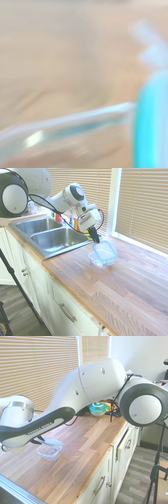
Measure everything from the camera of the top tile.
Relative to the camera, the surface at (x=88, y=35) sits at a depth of 12.1in.
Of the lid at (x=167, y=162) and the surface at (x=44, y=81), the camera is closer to the surface at (x=44, y=81).
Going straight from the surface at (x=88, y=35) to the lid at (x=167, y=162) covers 4.1in.
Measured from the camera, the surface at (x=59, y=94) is 11.3in away.
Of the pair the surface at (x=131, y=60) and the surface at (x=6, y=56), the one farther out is the surface at (x=131, y=60).
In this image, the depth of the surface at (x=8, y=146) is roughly 10.3in.
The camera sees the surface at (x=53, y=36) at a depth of 11.4in.
